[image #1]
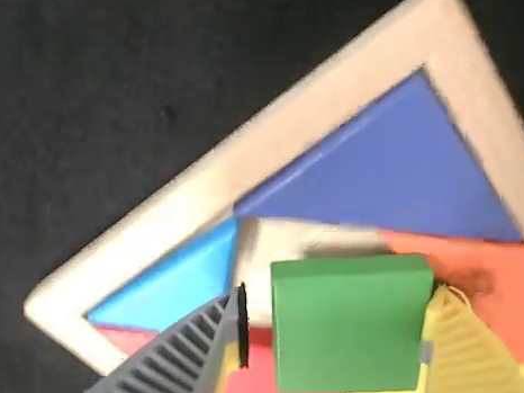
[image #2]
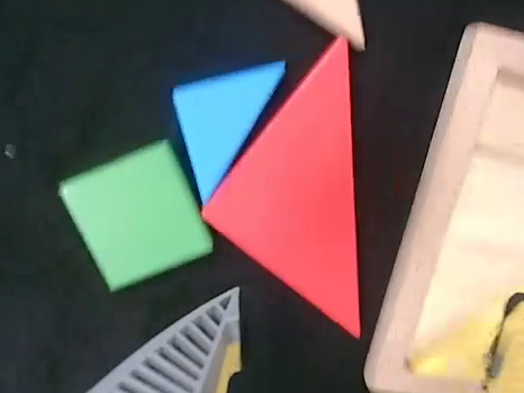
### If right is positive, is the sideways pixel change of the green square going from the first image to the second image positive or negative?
Negative.

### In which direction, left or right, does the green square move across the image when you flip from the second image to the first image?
Right.

